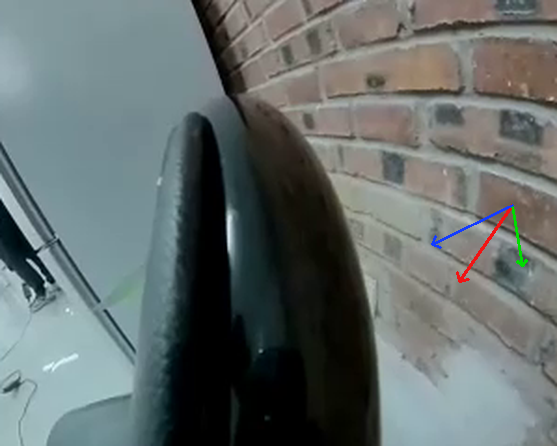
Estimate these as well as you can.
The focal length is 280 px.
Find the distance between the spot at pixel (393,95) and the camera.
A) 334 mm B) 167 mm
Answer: A
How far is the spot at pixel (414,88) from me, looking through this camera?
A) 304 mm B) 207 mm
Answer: A
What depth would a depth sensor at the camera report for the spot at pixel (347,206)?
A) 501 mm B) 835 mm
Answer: A
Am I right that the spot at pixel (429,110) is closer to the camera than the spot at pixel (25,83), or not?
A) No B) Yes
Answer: B
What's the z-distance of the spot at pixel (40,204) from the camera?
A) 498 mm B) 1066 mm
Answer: A
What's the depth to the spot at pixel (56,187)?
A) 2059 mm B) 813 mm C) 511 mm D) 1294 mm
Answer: C
